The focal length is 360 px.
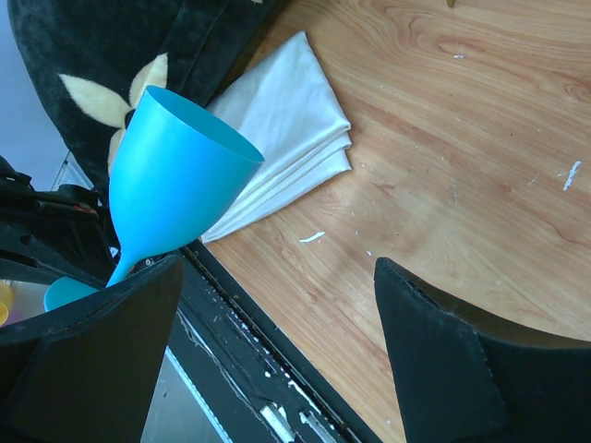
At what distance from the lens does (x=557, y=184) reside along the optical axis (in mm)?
299

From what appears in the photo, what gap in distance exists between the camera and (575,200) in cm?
29.1

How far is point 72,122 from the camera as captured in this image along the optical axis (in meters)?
0.423

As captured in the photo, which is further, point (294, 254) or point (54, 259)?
point (294, 254)

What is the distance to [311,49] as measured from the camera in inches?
17.32

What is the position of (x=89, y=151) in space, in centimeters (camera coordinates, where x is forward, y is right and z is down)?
(43.8, -25.0, -8.3)

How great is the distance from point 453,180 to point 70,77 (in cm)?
43.5

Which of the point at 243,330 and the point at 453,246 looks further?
the point at 243,330

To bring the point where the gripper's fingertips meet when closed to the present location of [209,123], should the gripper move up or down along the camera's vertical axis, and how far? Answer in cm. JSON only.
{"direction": "up", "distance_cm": 8.7}

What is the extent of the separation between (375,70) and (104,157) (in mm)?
340

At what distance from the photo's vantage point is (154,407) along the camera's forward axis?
0.510 metres

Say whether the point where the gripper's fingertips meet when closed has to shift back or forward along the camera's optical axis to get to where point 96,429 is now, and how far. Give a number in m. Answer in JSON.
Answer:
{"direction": "back", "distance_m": 0.063}

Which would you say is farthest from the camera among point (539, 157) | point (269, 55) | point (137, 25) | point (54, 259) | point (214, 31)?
point (269, 55)

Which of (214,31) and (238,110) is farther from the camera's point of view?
(238,110)

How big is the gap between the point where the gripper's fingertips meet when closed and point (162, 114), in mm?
107

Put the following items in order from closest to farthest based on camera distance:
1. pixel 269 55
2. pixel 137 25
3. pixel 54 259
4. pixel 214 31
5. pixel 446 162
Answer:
pixel 54 259, pixel 446 162, pixel 137 25, pixel 214 31, pixel 269 55

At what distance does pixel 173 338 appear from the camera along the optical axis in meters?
0.512

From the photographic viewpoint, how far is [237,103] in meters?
0.492

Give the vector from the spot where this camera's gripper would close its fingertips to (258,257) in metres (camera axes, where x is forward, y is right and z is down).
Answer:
(0.306, -0.037, 0.028)

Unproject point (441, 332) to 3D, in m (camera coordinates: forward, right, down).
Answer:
(0.084, 0.035, 0.027)

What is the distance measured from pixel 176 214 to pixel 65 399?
0.148 meters

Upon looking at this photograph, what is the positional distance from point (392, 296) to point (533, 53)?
1.064 ft

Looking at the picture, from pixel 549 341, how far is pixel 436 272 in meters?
0.289

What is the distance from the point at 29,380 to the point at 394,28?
447 millimetres

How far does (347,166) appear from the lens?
1.300 ft

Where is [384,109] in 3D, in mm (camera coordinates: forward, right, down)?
(393, 101, -120)

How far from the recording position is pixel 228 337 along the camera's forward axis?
1.513ft
